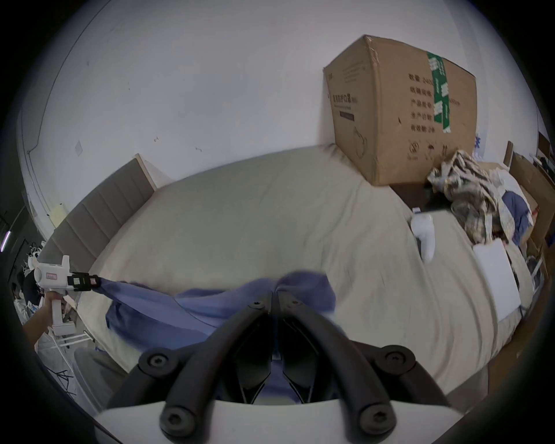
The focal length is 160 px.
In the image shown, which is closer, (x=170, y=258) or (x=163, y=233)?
(x=170, y=258)

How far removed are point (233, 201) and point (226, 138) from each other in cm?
62.7

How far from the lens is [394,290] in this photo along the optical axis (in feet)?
0.77

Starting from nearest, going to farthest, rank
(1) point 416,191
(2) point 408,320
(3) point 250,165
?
1. (2) point 408,320
2. (1) point 416,191
3. (3) point 250,165

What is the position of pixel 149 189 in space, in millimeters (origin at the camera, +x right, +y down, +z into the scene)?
(-1112, -290, 1133)

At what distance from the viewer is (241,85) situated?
741mm

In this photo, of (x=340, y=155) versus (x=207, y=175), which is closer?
(x=340, y=155)

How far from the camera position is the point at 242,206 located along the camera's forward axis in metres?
0.56

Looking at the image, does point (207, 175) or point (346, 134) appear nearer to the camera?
point (346, 134)

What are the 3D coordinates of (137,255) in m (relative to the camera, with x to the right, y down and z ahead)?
(-0.565, 0.134, 0.496)

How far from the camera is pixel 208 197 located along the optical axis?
69.7 cm

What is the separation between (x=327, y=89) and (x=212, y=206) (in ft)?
3.02

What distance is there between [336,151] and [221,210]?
0.67 meters

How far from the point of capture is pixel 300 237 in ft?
1.29

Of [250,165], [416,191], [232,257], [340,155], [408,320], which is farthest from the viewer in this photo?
[250,165]

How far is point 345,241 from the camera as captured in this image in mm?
351

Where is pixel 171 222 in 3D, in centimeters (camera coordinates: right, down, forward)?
(-46.2, 0.0, 61.9)

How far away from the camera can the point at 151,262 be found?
1.462 feet

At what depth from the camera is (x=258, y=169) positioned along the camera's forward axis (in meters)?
0.81

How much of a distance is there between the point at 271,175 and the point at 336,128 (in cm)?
51.9

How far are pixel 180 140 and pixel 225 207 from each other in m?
0.84

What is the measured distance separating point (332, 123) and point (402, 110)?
637 millimetres

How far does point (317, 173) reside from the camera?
63.3 centimetres
